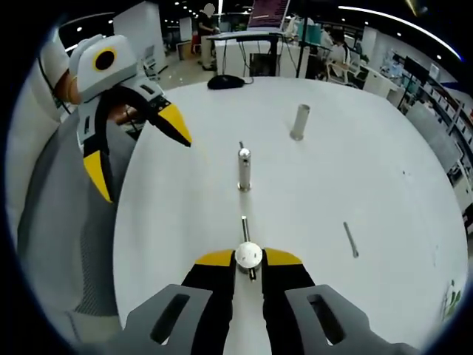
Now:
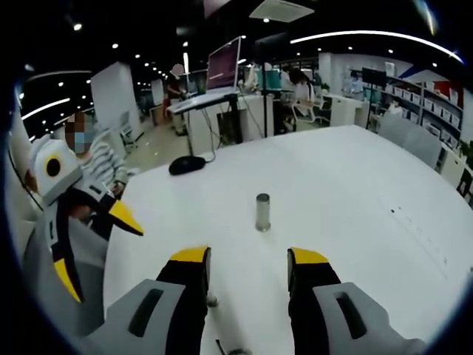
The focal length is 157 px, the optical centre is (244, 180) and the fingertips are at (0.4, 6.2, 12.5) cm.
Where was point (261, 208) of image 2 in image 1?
[301, 116]
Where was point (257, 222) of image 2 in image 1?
[292, 131]
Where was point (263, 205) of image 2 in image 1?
[303, 114]
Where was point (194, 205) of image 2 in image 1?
[233, 112]
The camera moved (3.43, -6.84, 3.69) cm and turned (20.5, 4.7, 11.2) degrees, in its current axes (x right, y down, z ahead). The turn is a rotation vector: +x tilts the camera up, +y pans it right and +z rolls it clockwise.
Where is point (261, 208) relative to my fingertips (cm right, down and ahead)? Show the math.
In image 1: (301, 116)
Lens distortion: too large to triangulate
Estimated depth ~ 21.6 cm
Right of the camera = (x - centre x) * depth / focal length = (261 - 244) * 21.6 / 157 = 2.3 cm
Down from the camera = (y - centre y) * depth / focal length = (208 - 180) * 21.6 / 157 = 3.9 cm
From the fingertips = (right, down, depth) - fingertips = (2.3, 3.9, 21.6) - (0.4, 6.2, 12.5) = (1.9, -2.3, 9.1) cm
Between the fingers? no
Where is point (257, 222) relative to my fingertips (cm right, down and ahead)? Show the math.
In image 1: (292, 131)
Lens distortion: too large to triangulate
Estimated depth ~ 23.9 cm
Right of the camera ~ 2.1 cm
Down from the camera ~ 6.7 cm
From the fingertips = (right, down, depth) - fingertips = (2.1, 6.7, 23.9) - (0.4, 6.2, 12.5) = (1.7, 0.5, 11.4) cm
Between the fingers? no
